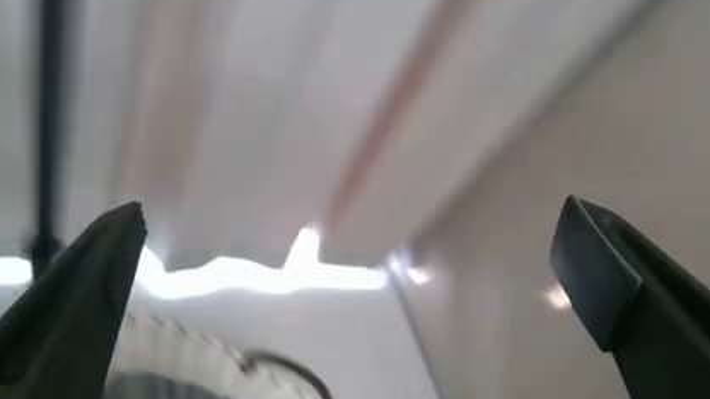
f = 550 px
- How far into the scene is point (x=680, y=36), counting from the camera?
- In camera coordinates, point (x=680, y=36) has a depth of 0.952 m.
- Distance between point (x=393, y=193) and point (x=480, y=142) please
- As the crow flies, point (x=393, y=193) to point (x=480, y=142) is 0.203 m.
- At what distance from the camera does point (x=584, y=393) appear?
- Along the camera's viewing axis, point (x=584, y=393) is 1.094 m out.
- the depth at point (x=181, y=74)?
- The range from the camera to point (x=181, y=74) is 0.803 m.
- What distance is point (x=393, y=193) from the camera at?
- Measured from the camera, point (x=393, y=193) is 1.182 m away.
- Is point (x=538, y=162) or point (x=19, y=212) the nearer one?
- Measured from the camera, the closer of point (x=538, y=162) and point (x=19, y=212) is point (x=19, y=212).
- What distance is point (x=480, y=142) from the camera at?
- Point (x=480, y=142) lies at roughly 1.136 m from the camera.
